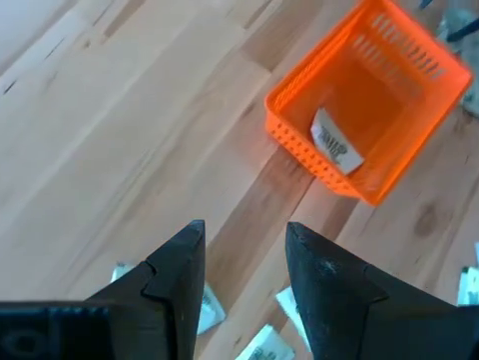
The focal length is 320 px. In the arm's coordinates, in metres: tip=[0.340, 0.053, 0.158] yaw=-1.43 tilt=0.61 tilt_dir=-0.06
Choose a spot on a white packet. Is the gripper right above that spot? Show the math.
White packet: at (213, 316)
Where the gripper would land: (205, 255)
Error right in the picture ≈ 0.005 m
Error up in the picture ≈ -0.047 m
Picture right, in the arm's axes = (cos(yaw), sin(yaw)) = (cos(-1.43), sin(-1.43)) = (0.140, -0.990)
Picture up, in the arm's axes = (-sin(yaw), cos(yaw)) = (0.990, 0.140)
Move = error right * picture right + error up * picture up = 0.005 * (0.140, -0.990) + (-0.047) * (0.990, 0.140) = (-0.046, -0.012) m
Goal = tip + move = (0.340, 0.053) + (-0.046, -0.012) = (0.294, 0.041) m
Length of the move = sqrt((-0.046)^2 + (-0.012)^2) = 0.048 m
Lined up (within 0.02 m)? 0.048 >= 0.02, so no
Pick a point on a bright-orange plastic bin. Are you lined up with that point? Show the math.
Bright-orange plastic bin: at (388, 80)
Where the gripper would land: (205, 255)
Error right in the picture ≈ 0.174 m
Error up in the picture ≈ 0.166 m
Picture right, in the arm's axes = (cos(yaw), sin(yaw)) = (cos(-1.43), sin(-1.43)) = (0.140, -0.990)
Picture up, in the arm's axes = (-sin(yaw), cos(yaw)) = (0.990, 0.140)
Move = error right * picture right + error up * picture up = 0.174 * (0.140, -0.990) + 0.166 * (0.990, 0.140) = (0.189, -0.149) m
Goal = tip + move = (0.340, 0.053) + (0.189, -0.149) = (0.529, -0.096) m
Length of the move = sqrt(0.189^2 + (-0.149)^2) = 0.241 m
Lined up (within 0.02 m)? 0.241 >= 0.02, so no
